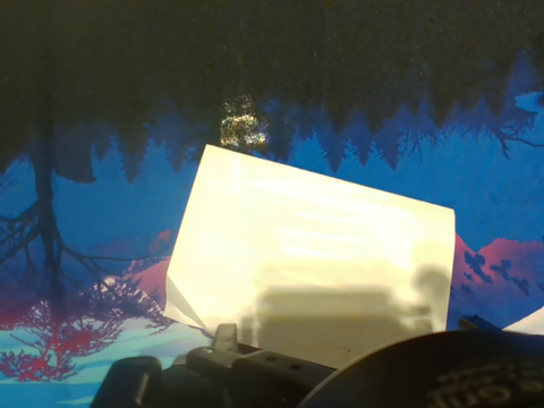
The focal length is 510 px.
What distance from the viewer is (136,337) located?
1.396 feet

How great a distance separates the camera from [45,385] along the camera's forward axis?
16.71 inches

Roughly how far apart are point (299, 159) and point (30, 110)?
0.226m

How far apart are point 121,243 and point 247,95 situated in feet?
0.528

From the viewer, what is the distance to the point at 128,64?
42.1 cm

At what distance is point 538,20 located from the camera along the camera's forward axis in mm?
428

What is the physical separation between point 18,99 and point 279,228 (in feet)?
0.787

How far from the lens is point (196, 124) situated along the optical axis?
1.388 ft

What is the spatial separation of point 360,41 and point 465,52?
0.282ft

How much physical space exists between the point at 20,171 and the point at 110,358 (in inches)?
6.79

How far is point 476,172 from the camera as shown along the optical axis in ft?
1.409

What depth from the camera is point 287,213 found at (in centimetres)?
40.7

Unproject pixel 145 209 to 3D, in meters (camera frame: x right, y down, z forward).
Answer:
(-0.105, 0.004, 0.423)

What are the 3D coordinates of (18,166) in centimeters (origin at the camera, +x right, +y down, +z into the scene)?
(-21.0, -3.1, 42.0)

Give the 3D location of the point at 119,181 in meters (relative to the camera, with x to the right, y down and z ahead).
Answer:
(-0.127, -0.018, 0.422)

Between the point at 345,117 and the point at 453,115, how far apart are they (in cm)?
8.9

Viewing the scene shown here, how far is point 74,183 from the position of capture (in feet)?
1.383

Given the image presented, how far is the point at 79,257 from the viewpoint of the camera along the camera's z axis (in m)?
0.423
